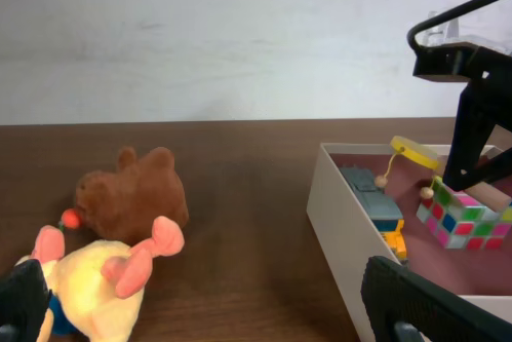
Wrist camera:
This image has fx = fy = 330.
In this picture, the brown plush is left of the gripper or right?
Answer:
Left
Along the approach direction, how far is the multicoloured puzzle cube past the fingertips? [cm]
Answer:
About 19.7cm
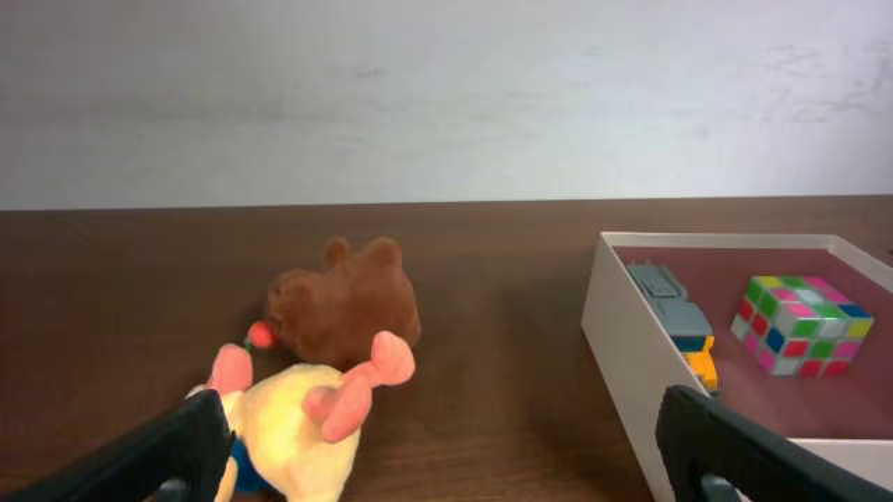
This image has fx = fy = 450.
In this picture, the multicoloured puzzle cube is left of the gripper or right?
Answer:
Right
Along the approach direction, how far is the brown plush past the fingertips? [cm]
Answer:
About 20.2cm
